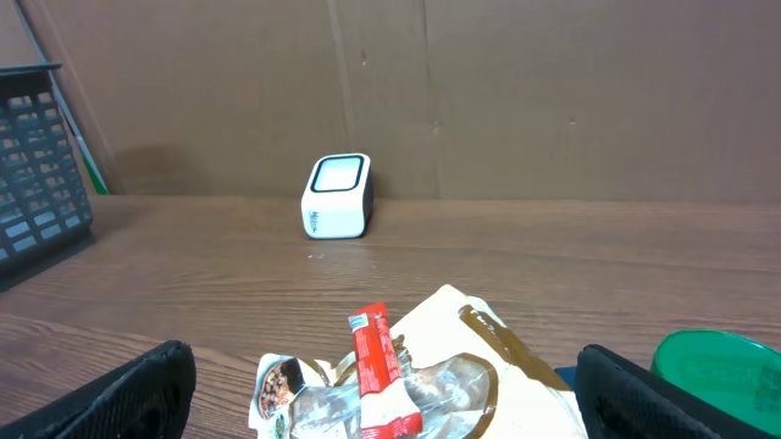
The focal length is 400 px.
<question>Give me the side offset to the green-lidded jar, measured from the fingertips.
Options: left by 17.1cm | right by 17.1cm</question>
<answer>right by 17.1cm</answer>
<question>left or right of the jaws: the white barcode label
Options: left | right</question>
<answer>left</answer>
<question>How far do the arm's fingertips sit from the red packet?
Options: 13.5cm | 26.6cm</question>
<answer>13.5cm</answer>
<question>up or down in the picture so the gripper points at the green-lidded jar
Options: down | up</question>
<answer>down</answer>
